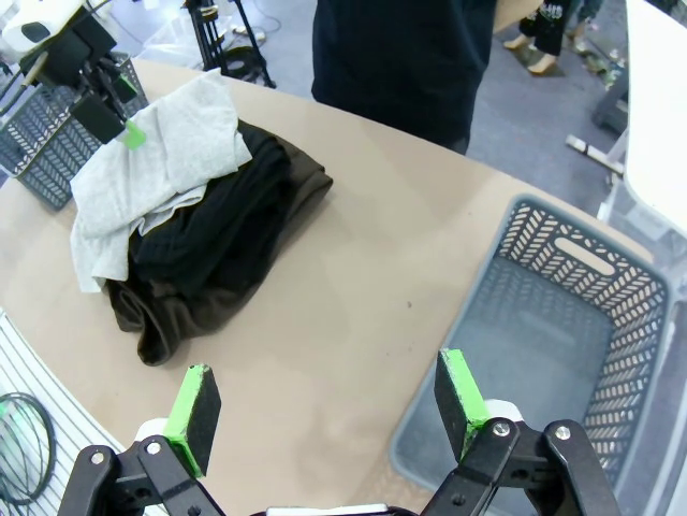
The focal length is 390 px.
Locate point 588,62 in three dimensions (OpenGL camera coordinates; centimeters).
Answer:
(162.3, 134.1, -196.5)

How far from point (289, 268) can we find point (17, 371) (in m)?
0.654

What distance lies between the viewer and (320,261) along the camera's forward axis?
0.499 meters

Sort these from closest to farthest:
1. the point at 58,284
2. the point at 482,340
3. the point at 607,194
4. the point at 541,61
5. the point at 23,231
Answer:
the point at 482,340 → the point at 58,284 → the point at 23,231 → the point at 607,194 → the point at 541,61

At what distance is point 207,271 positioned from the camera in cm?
40.0

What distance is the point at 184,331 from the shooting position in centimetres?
44.6

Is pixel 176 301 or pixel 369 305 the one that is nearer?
pixel 176 301

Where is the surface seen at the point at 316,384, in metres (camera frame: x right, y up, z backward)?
(-0.031, -0.135, -0.436)

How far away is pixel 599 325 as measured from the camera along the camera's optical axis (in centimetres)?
43.6

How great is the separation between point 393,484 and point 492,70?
2.219 meters

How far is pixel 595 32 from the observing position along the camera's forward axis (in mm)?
2188

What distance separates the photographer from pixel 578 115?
1785 mm

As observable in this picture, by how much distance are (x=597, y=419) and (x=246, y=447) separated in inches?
15.98

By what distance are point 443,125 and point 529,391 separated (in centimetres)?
48.7

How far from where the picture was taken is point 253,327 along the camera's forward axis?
46.8 cm

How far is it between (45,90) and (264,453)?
796 millimetres

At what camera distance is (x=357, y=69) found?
2.025 feet

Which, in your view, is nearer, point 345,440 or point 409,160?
point 345,440

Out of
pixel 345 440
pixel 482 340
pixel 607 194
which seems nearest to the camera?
pixel 345 440

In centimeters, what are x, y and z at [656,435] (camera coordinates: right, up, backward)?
(126.0, -67.9, -109.2)

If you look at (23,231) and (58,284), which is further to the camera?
(23,231)

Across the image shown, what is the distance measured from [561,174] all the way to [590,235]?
1.529 metres

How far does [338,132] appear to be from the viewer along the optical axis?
1.940 feet
